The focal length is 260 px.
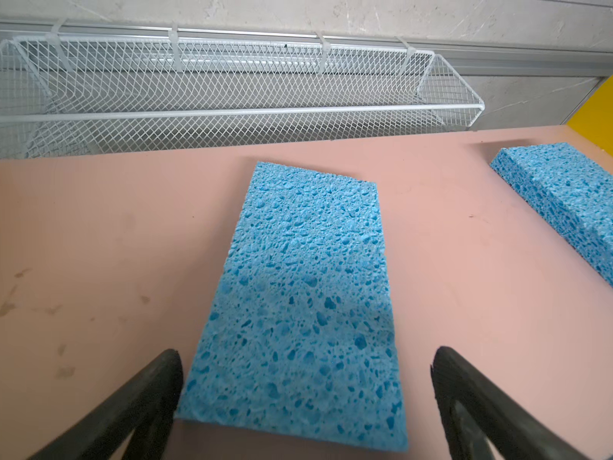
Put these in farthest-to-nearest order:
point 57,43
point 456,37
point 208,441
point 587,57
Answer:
1. point 587,57
2. point 456,37
3. point 57,43
4. point 208,441

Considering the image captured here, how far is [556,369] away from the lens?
11.9 centimetres

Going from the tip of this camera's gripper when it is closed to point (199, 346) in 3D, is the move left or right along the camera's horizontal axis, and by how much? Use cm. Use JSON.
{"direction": "left", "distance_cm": 3.7}

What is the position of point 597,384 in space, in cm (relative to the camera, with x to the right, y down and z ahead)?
(13.0, 6.5, 11.8)

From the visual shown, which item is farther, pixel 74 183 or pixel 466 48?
pixel 466 48

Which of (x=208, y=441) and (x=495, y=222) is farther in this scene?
(x=495, y=222)

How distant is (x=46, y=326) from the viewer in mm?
104

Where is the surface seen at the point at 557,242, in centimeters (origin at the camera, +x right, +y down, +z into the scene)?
(16.4, 0.7, 16.7)

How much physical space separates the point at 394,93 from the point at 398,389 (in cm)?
34.6

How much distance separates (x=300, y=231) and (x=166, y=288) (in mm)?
65

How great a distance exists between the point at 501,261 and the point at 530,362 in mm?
52

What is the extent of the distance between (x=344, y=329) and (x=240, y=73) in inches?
10.93

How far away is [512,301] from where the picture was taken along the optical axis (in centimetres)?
13.8

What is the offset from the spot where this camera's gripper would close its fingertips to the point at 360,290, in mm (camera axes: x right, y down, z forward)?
(23, -23, 15)

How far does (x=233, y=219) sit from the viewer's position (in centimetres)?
14.4

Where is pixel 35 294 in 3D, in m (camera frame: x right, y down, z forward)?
(-0.113, 0.025, 0.110)

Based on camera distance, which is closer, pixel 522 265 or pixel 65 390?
pixel 65 390

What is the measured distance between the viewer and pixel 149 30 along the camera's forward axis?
237 mm

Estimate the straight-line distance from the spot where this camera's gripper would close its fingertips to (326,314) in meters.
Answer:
0.02

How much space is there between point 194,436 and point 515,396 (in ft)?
0.42

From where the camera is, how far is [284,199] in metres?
0.14

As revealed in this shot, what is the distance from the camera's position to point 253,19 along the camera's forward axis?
10.38 inches

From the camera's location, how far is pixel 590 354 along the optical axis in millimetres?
125

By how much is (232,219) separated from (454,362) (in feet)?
0.38

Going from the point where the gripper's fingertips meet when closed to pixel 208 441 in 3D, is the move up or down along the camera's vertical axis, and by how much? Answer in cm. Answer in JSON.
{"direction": "down", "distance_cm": 2.0}

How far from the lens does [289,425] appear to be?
8.2 cm

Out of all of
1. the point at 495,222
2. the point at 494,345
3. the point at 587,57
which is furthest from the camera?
the point at 587,57
